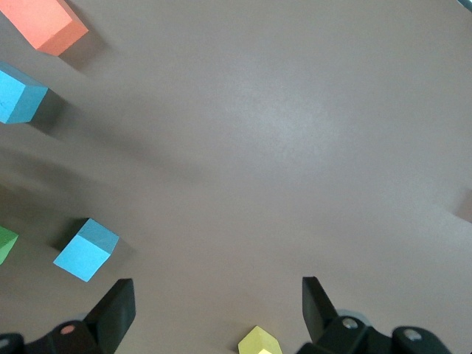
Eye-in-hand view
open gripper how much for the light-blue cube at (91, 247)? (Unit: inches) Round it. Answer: roughly 2 in
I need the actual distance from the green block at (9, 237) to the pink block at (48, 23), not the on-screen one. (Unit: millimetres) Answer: roughly 326 mm
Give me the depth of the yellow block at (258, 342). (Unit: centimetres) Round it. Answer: roughly 55 cm
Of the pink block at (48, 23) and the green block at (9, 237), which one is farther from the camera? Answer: the green block
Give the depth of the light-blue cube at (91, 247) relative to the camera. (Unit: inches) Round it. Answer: roughly 17 in
